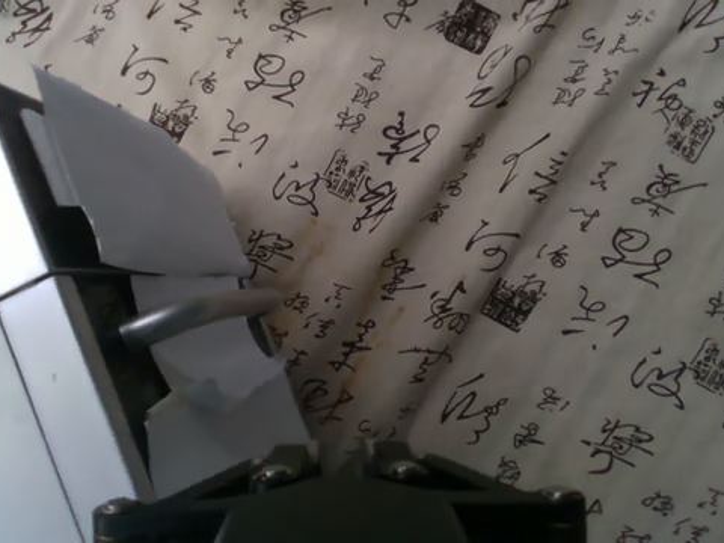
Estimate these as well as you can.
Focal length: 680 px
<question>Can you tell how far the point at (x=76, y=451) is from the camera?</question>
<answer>0.239 metres</answer>
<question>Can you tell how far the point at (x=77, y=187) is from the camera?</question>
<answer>0.259 metres</answer>
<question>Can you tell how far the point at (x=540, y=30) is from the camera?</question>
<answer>0.473 metres</answer>
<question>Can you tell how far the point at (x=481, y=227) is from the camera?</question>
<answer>0.474 metres</answer>
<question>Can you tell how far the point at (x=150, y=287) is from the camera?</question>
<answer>0.305 metres</answer>
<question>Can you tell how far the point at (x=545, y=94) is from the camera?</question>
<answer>0.476 metres</answer>
